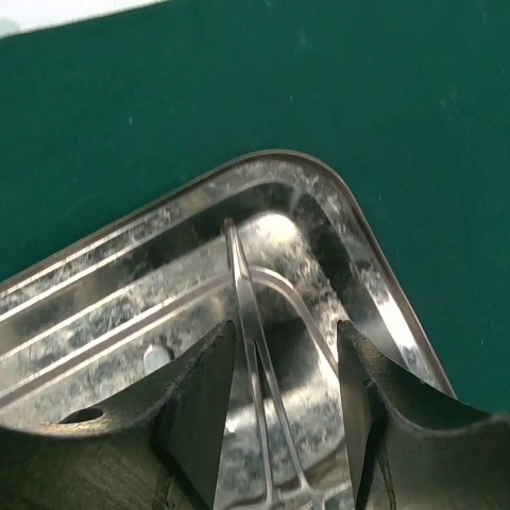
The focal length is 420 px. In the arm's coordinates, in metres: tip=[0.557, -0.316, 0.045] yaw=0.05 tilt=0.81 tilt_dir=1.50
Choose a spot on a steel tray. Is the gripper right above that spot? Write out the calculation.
Steel tray: at (63, 335)
Going straight down, the gripper lands at: (282, 317)
Gap right in the picture ~ -0.083 m
Gap up in the picture ~ -0.005 m
Picture right, in the arm's axes = (cos(yaw), sin(yaw)) = (cos(0.05), sin(0.05)) = (0.999, 0.050)
Picture up, in the arm's axes = (-sin(yaw), cos(yaw)) = (-0.050, 0.999)
Move = gap right * picture right + gap up * picture up = -0.083 * (0.999, 0.050) + (-0.005) * (-0.050, 0.999) = (-0.083, -0.009) m
New position = tip + move = (0.557, -0.316) + (-0.083, -0.009) = (0.474, -0.325) m
Length of the move = sqrt((-0.083)**2 + (-0.009)**2) = 0.083 m
Lined up (within 0.02 m)? 0.083 >= 0.02, so no
